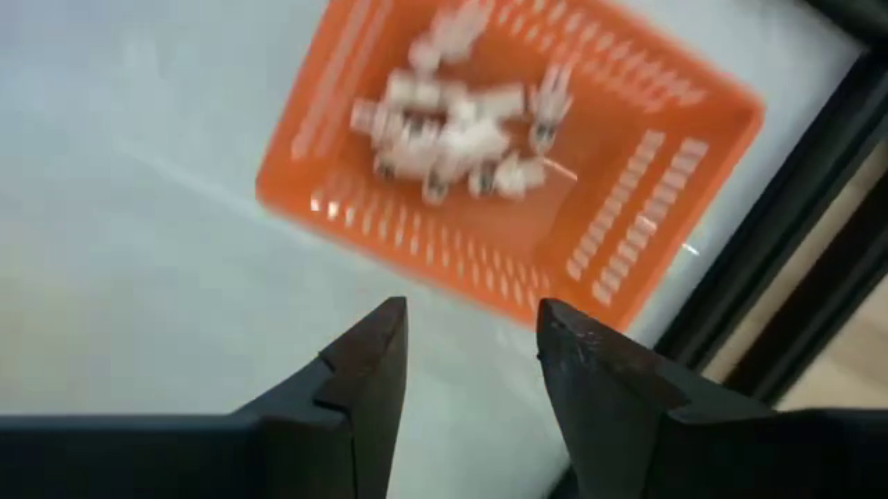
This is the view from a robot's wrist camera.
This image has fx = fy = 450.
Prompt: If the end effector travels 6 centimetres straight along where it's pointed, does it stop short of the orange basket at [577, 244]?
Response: yes

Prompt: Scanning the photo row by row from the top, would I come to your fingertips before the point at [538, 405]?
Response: yes

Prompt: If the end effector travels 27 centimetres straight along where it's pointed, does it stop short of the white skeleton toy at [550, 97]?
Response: no

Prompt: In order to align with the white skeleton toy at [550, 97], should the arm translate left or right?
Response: right

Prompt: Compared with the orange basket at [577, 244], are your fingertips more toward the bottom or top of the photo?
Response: bottom

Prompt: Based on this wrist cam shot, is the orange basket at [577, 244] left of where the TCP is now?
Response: no

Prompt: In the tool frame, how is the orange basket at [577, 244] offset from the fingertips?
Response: right 5.6 centimetres, down 2.0 centimetres, forward 11.3 centimetres

